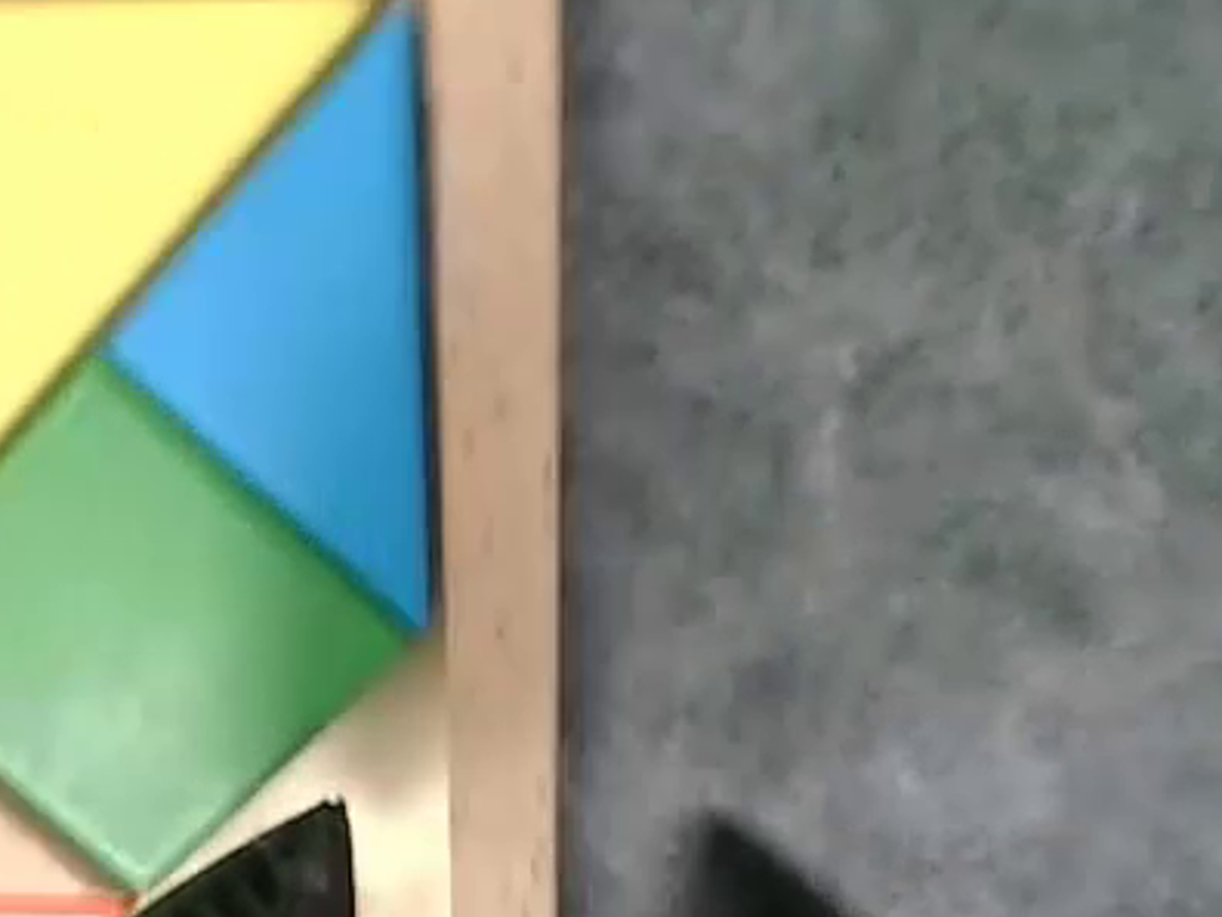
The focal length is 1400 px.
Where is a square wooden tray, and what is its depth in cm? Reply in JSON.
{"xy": [507, 504], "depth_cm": 12.3}
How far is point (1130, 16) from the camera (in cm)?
10.9
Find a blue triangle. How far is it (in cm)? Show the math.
Position in the image: (303, 322)
Opposite edges: (124, 319), (427, 316)
Apparent span = √((427 - 124)² + (319 - 316)²) = 303 px
Real span ≈ 2.7 cm
Depth = focal length × real span / apparent span = 1400 × 2.7 / 303 = 12.5 cm
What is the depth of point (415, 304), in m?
0.120
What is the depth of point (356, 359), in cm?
12.0
